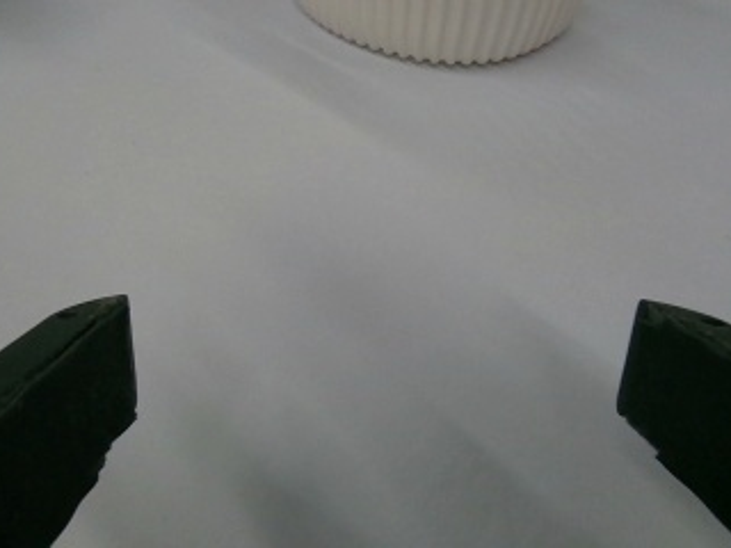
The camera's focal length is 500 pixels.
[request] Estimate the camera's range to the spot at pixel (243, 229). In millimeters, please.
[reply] 166 mm
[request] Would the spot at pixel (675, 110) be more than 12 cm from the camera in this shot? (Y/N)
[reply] Y
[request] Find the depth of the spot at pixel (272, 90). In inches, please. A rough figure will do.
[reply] 8 in
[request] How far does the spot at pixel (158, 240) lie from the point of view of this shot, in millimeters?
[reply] 162 mm
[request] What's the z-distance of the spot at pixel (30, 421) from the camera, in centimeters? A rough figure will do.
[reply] 6 cm
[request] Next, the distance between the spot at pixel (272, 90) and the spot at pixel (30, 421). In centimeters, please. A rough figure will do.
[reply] 19 cm
